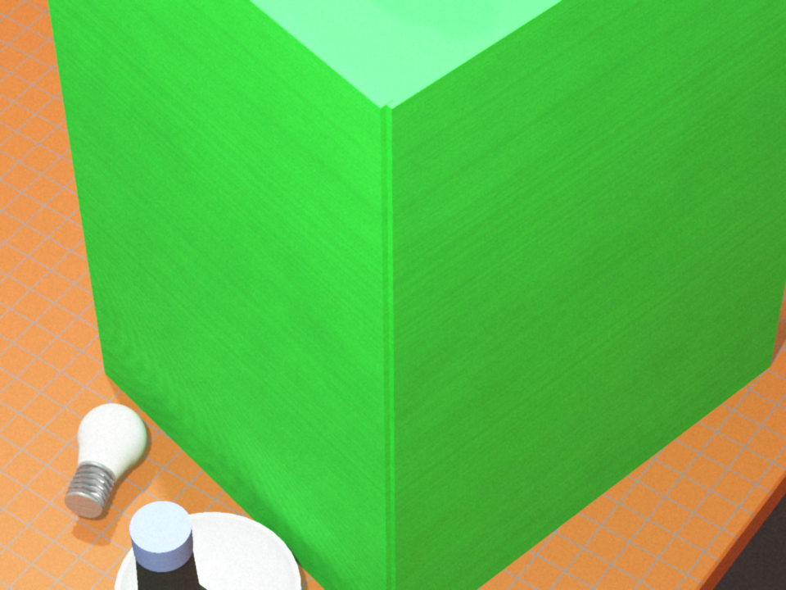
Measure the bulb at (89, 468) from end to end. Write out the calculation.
Physical size ≈ 7.3 cm
Opposite edges: (65, 503), (132, 410)
Size in the image = √((132 - 65)² + (503 - 410)²) = 115 px
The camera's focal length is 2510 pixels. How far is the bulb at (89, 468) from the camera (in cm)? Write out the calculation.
Distance from the camera = focal length × physical size / size in the image = 2510 × 7.3 / 115 = 159.3 cm
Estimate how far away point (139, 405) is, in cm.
163.9
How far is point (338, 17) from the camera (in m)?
1.195
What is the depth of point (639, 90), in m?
1.309
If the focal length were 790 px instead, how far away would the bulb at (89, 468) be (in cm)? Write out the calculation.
Distance from the camera = focal length × physical size / size in the image = 790 × 7.3 / 115 = 50.1 cm
